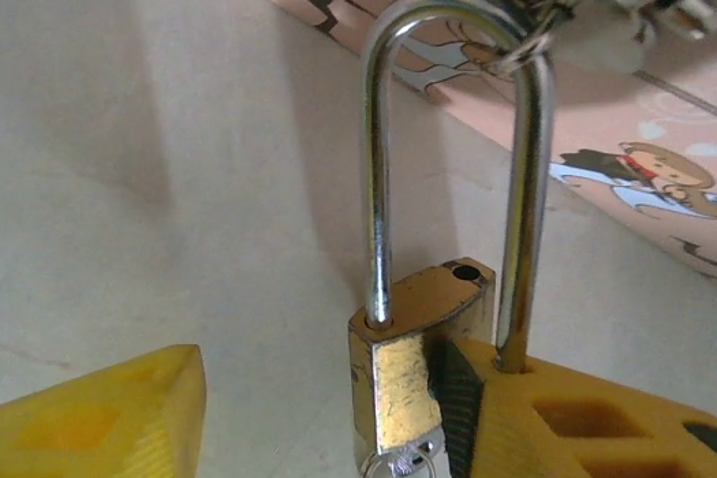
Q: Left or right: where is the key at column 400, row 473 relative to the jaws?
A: The key at column 400, row 473 is positioned to the gripper's right.
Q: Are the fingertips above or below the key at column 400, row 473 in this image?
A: The fingertips appear above the key at column 400, row 473 in the image.
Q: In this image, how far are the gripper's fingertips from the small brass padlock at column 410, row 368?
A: Right now, the small brass padlock at column 410, row 368 is 1.5 centimetres from the gripper tips.
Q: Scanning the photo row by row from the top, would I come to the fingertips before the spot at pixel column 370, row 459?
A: Yes.
